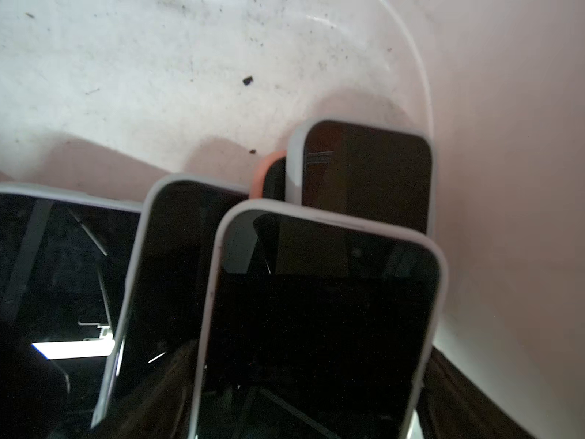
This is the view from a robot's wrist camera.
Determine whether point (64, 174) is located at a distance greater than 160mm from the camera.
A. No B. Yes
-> A. No
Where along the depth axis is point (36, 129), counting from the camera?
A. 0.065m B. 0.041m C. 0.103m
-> C. 0.103m
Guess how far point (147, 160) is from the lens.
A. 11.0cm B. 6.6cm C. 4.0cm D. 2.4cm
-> A. 11.0cm
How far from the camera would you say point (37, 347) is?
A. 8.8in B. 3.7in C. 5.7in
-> B. 3.7in
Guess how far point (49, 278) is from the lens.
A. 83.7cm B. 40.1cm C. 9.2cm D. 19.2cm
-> C. 9.2cm
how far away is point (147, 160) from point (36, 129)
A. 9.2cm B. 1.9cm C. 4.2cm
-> C. 4.2cm
